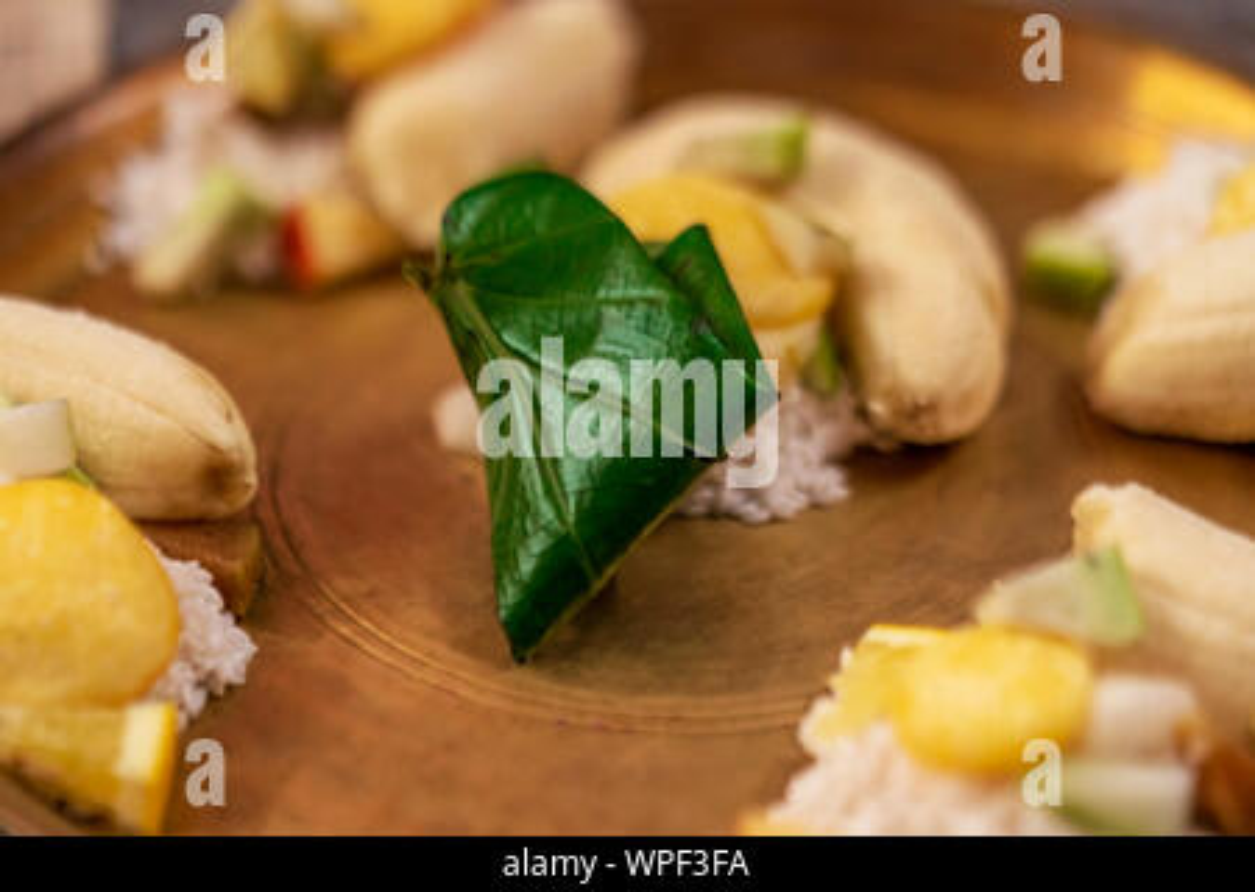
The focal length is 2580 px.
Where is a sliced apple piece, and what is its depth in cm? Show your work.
Pixel: (1069, 600)
Opposite edges: (980, 600), (1139, 603)
Size in pixels = √((1139 − 980)² + (603 − 600)²) = 159 px
Real size ≈ 2.7 cm
Depth = focal length × real size ÷ size in pixels = 2580 × 2.7 ÷ 159 = 43.8 cm
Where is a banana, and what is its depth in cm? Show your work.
Pixel: (896, 257)
Opposite edges: (684, 101), (1002, 380)
Size in pixels = √((1002 − 684)² + (380 − 101)²) = 423 px
Real size ≈ 9.1 cm
Depth = focal length × real size ÷ size in pixels = 2580 × 9.1 ÷ 423 = 55.5 cm
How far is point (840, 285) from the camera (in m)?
0.548
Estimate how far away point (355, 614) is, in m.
0.494
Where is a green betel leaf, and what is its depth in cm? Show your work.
Pixel: (584, 380)
Opposite edges: (567, 179), (595, 592)
Size in pixels = √((595 − 567)² + (592 − 179)²) = 414 px
Real size ≈ 7.8 cm
Depth = focal length × real size ÷ size in pixels = 2580 × 7.8 ÷ 414 = 48.6 cm
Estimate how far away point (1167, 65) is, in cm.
66.0
